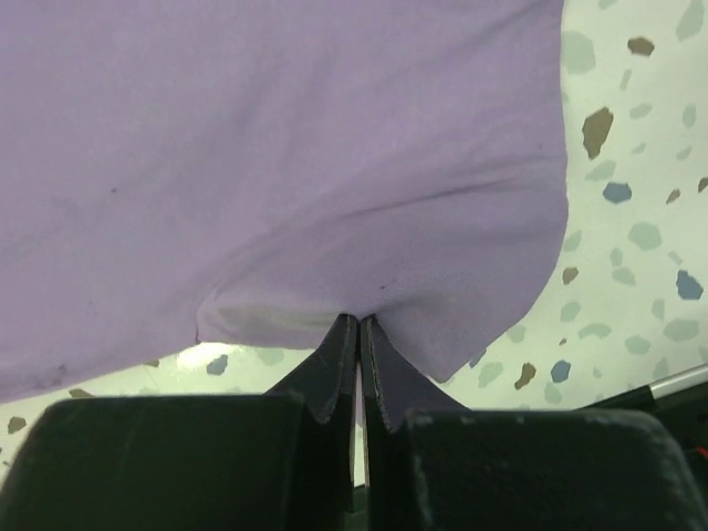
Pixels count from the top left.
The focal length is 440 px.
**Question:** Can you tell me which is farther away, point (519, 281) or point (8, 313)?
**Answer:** point (8, 313)

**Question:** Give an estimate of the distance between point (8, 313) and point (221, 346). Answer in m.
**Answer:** 0.149 m

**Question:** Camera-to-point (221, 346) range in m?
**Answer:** 0.288 m

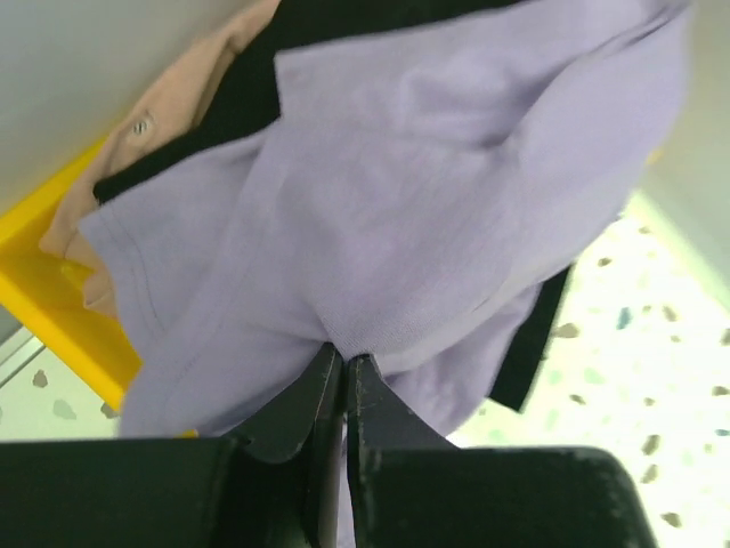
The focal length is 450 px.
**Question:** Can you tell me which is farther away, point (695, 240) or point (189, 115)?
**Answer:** point (695, 240)

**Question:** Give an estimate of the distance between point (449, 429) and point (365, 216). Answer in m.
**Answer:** 0.147 m

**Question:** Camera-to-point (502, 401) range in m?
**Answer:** 0.258 m

